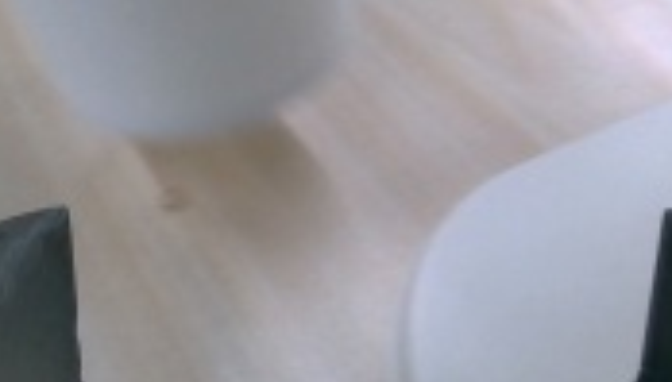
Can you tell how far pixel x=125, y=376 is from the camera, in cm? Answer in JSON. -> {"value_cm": 13.7}
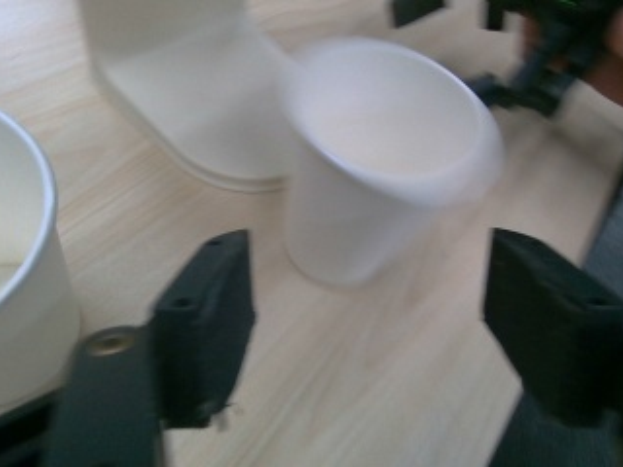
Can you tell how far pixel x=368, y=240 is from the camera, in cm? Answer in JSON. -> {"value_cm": 18.0}
